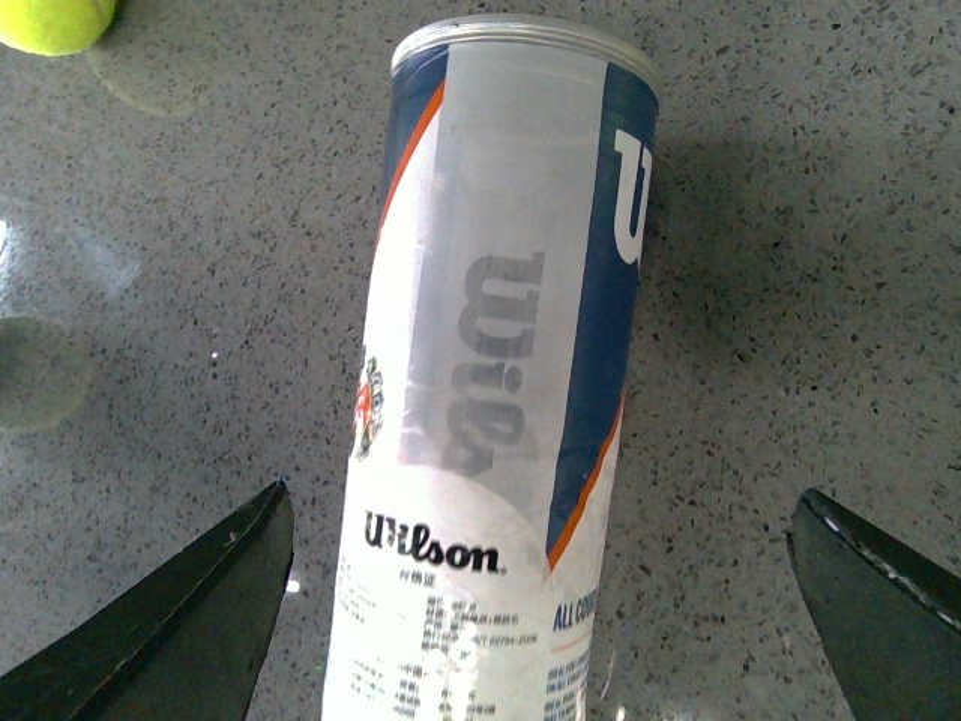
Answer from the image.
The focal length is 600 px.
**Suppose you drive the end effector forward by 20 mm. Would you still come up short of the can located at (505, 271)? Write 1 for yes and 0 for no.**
1

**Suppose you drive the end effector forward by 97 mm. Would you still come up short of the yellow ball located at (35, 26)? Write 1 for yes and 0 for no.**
1

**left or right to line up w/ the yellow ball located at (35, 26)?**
Left

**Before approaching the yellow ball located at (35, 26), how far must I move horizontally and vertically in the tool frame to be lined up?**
199 mm to the left, 69 mm up

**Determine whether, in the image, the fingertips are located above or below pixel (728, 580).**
Above

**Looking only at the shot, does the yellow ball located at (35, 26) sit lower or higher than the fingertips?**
Higher

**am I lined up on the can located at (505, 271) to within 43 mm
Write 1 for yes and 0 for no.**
1

